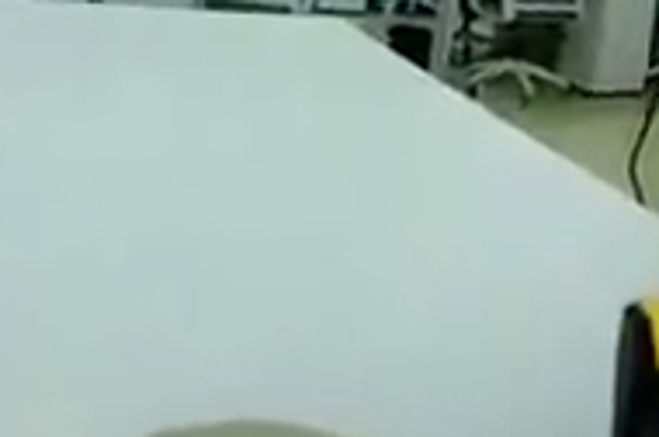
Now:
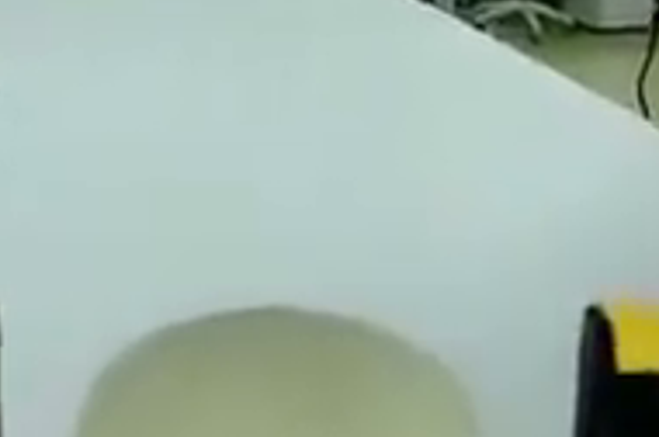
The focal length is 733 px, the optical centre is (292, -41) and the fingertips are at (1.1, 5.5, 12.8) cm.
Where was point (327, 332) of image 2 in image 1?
out of view
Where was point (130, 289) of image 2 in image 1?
[109, 363]
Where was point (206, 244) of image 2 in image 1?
[187, 320]
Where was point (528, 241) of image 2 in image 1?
[515, 329]
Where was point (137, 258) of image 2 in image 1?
[117, 330]
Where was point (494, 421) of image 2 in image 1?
out of view
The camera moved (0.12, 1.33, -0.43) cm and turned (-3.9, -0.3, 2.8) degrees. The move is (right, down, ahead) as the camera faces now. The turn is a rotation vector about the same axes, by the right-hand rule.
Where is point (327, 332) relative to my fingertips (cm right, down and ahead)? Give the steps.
Match in image 1: out of view, so can't triangulate
Depth by eye ≈ 12.9 cm
Right of the camera ≈ 0.7 cm
Down from the camera ≈ 7.2 cm
From the fingertips = (right, down, depth) − fingertips = (0.7, 7.2, 12.9) − (1.1, 5.5, 12.8) = (-0.4, 1.7, 0.1) cm
Between the fingers? maybe
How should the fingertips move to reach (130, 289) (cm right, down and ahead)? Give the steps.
Match in image 1: (109, 363)
Lens distortion: too large to triangulate
Depth by eye ≈ 26.9 cm
Right of the camera ≈ -6.6 cm
Down from the camera ≈ 13.3 cm
From the fingertips = (right, down, depth) − fingertips = (-6.6, 13.3, 26.9) − (1.1, 5.5, 12.8) = (-7.7, 7.8, 14.1) cm
Between the fingers? no
